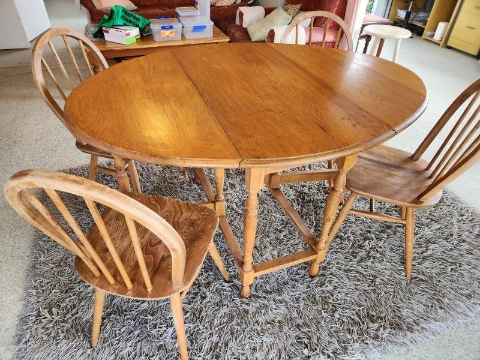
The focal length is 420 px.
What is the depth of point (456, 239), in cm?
212.0
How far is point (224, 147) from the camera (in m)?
1.480
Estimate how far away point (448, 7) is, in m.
4.365
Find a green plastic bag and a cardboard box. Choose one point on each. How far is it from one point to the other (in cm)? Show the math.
Green plastic bag: pixel (122, 20), depth ≈ 305.6 cm
Cardboard box: pixel (121, 34), depth ≈ 296.7 cm
Gap across the image ≈ 13.7 cm
Depth gap = 305.6 − 296.7 = 8.9 cm
Distance = √(gap across the image² + depth gap²) = √(13.7² + 8.9²) = 16.3 cm
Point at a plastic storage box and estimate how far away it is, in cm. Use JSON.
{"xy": [166, 29], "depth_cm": 305.3}
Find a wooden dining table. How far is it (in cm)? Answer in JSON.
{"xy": [247, 121], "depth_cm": 158.4}
